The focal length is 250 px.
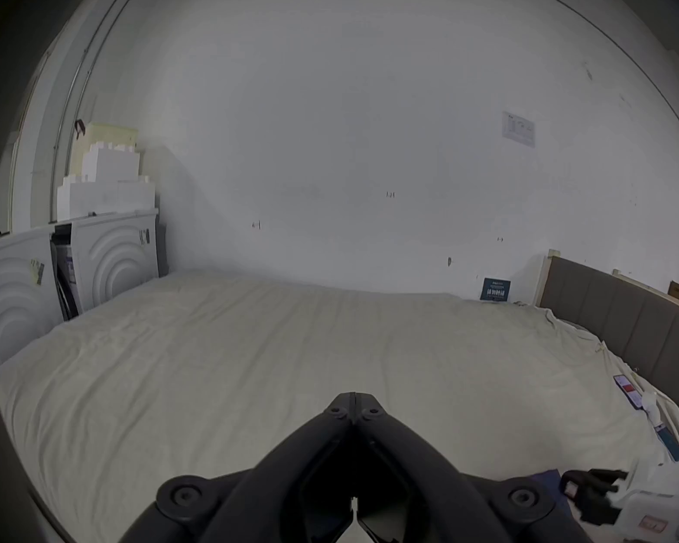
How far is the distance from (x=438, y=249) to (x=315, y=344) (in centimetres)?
80.7

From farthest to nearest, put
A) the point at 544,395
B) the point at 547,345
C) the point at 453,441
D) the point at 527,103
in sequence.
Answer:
the point at 527,103 → the point at 547,345 → the point at 544,395 → the point at 453,441

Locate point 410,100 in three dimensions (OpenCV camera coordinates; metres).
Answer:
(0.329, -0.837, 0.979)

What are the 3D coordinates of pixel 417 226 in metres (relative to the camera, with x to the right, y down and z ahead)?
(0.371, -0.219, 1.120)

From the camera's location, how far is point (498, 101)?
91.4cm

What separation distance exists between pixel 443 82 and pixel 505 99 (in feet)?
1.188

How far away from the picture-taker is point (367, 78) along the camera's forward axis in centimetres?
96.9

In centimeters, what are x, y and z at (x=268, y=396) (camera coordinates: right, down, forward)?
(-14.1, 23.7, 42.0)

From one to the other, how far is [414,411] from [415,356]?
206mm

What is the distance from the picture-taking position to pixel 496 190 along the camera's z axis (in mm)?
1035

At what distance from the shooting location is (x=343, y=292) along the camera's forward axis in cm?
107.4

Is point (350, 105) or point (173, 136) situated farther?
point (173, 136)

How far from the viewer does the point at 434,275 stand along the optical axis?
116.4cm

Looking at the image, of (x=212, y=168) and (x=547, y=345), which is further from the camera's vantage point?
(x=212, y=168)

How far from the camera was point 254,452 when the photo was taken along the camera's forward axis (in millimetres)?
294

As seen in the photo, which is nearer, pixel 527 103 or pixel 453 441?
pixel 453 441

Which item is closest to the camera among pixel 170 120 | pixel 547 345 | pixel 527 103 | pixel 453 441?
pixel 453 441

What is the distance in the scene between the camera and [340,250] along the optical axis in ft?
3.874

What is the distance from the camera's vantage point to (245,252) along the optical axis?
1228mm

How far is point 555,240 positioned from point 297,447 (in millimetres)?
1609

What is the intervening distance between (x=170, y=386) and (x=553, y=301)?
59.89 inches

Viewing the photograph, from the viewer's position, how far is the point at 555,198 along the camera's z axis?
0.989 meters

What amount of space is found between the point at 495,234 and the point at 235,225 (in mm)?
1343
